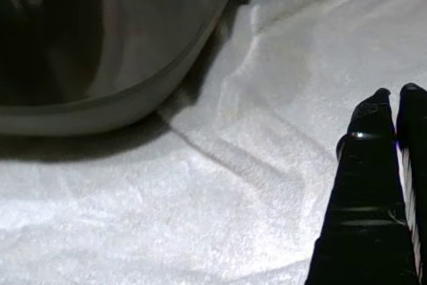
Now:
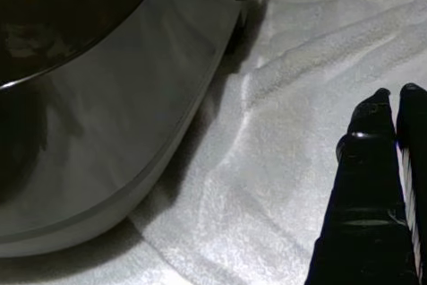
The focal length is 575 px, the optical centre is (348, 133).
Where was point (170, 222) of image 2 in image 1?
[193, 115]
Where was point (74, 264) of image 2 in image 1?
[114, 148]
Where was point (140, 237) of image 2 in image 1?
[168, 128]
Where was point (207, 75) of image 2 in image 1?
[220, 3]
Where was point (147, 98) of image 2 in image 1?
[176, 0]
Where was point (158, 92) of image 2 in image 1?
out of view
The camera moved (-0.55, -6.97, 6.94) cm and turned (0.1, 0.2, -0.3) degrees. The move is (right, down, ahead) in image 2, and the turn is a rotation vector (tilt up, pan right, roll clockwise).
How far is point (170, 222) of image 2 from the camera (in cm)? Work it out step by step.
In image 1: (193, 115)
Lens distortion: small
Corrected for the turn = (193, 115) rotated by (-0.1, -0.2, 0.3) degrees = (191, 115)
Shift in y = 115 - 222 = -107 px
Pixels from centre = 115 - 133 = -18 px
Depth = (focal length * move down - pixels from centre * move ahead) / shift = (575 * (-6.97) - (-18) * 6.94) / (-107) = (-4007.75 - (-124.92)) / (-107) = -3882.83 / (-107) = 36.3 cm
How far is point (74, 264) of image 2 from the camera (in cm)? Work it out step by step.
In image 1: (114, 148)
Lens distortion: small
Corrected for the turn = (114, 148) rotated by (-0.1, -0.2, 0.3) degrees = (112, 148)
Shift in y = 148 - 264 = -116 px
Pixels from centre = 148 - 133 = 15 px
Depth = (focal length * move down - pixels from centre * move ahead) / shift = (575 * (-6.97) - 15 * 6.94) / (-116) = (-4007.75 - 104.1) / (-116) = -4111.85 / (-116) = 35.4 cm
